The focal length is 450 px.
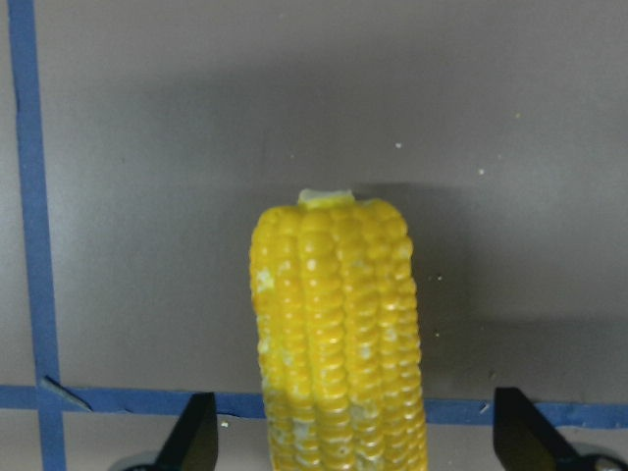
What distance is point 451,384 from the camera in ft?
0.55

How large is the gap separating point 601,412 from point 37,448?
215mm

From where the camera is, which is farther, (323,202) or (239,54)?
(239,54)

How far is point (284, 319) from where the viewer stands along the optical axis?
0.390ft

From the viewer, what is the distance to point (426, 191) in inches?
6.23

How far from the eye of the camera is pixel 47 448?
0.586ft

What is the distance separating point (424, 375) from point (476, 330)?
25 mm

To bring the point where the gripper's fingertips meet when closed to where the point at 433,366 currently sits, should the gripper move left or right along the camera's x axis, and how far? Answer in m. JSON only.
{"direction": "right", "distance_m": 0.030}

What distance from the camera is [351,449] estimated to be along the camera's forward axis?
0.394 ft

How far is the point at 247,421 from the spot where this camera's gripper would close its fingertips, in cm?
4.2

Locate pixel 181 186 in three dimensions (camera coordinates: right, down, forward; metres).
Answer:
(-0.048, -0.018, 0.163)

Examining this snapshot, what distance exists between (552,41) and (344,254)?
105mm

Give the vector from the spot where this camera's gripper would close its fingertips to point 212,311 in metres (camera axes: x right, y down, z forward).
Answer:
(-0.051, -0.030, 0.008)

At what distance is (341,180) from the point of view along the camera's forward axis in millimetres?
159

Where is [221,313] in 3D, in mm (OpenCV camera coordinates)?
(-35, 28, 168)

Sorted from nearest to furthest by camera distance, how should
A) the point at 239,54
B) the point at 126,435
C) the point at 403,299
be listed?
the point at 403,299, the point at 239,54, the point at 126,435

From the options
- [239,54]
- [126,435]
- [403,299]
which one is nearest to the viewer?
[403,299]

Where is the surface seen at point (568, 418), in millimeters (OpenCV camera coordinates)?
(92, 66, 166)

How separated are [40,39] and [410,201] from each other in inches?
5.57

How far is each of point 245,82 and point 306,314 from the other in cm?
8.6

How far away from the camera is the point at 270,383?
126 mm

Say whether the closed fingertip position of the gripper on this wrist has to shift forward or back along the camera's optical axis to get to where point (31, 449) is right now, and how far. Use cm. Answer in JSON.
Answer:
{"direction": "forward", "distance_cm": 1.9}

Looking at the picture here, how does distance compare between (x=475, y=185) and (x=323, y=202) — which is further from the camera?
(x=475, y=185)

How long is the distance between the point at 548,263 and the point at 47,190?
0.18 metres

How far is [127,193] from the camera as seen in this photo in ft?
0.54

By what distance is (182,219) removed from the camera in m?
0.16
